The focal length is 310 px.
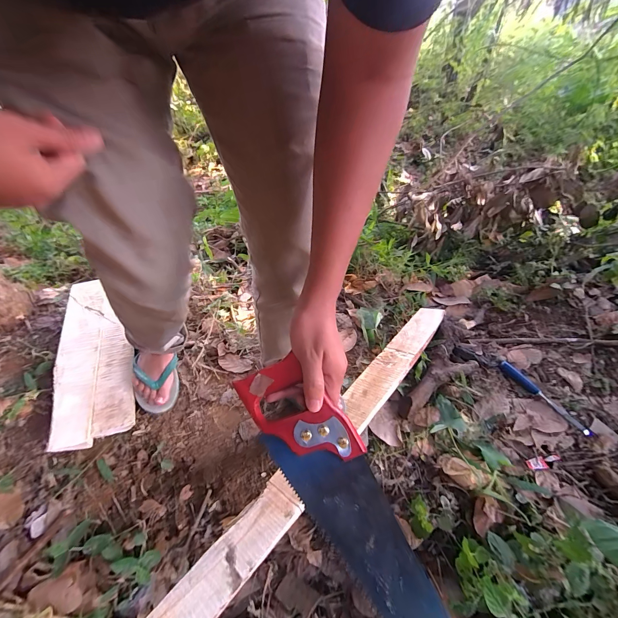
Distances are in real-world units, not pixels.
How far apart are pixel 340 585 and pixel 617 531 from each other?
1.681 feet

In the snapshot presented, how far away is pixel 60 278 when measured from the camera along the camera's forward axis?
120.6 centimetres

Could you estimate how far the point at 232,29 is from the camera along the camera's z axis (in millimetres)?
342

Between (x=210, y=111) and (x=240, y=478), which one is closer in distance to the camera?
(x=210, y=111)

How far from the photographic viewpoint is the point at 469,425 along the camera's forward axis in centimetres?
75.8

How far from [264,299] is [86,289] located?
0.65 m

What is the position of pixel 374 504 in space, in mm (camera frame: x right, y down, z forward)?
(67, 203, 316)

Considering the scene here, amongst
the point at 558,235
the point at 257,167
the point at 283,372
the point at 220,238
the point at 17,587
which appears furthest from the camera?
the point at 220,238

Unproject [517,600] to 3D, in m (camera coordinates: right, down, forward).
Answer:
(0.311, 0.435, 0.456)

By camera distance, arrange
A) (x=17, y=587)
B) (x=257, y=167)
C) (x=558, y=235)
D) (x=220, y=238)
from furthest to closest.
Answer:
(x=220, y=238) → (x=558, y=235) → (x=17, y=587) → (x=257, y=167)

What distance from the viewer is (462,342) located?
36.70 inches

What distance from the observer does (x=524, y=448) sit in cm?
69.9

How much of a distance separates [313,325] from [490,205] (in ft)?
3.86

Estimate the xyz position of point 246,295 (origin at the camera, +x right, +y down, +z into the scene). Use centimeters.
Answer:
(-23.3, -5.1, 113.5)

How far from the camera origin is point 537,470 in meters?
0.68

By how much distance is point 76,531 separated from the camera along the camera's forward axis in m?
0.61

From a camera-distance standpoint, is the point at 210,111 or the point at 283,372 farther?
the point at 210,111

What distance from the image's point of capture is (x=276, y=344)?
62.6cm

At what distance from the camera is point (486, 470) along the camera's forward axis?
682 millimetres

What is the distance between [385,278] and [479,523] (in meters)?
0.81

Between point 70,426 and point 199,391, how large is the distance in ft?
0.91

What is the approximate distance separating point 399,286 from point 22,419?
117.9cm

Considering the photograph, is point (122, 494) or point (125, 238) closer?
point (125, 238)
